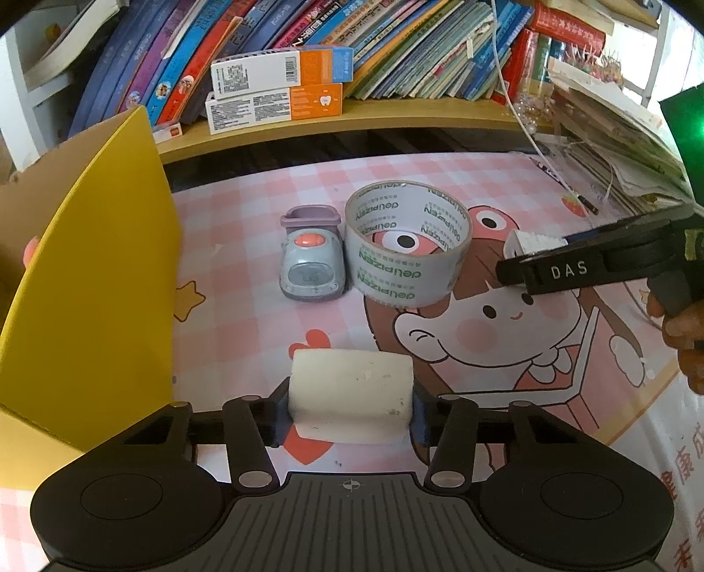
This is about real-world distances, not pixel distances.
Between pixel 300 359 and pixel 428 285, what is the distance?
0.315 ft

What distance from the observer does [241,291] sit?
21.3 centimetres

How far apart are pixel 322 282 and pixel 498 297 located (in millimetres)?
123

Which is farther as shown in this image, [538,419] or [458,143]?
[458,143]

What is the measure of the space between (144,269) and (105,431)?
10.3cm

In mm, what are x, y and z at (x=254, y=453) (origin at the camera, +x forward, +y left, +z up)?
(69, 23, -35)

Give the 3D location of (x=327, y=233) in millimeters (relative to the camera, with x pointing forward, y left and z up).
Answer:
(190, 15, 42)

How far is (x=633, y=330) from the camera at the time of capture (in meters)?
0.199

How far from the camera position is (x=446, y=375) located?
0.585 ft

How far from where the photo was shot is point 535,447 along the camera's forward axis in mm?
65

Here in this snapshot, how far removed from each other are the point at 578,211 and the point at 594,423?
9.98 inches

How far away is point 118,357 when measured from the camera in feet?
0.366

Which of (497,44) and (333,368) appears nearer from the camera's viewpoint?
(333,368)

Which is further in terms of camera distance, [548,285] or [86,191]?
[548,285]

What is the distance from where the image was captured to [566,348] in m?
0.189

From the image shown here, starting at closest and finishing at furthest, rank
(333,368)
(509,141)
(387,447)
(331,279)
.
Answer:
(333,368), (387,447), (331,279), (509,141)

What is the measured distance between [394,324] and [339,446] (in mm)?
82

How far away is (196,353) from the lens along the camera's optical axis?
0.181 metres

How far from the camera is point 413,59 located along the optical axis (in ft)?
1.071

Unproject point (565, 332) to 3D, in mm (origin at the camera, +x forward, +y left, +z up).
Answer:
(197, -150, -20)

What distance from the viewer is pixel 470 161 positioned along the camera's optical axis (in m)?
0.344

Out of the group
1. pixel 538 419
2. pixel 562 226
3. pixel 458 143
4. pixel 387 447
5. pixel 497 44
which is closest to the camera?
pixel 538 419

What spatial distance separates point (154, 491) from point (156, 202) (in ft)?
0.664
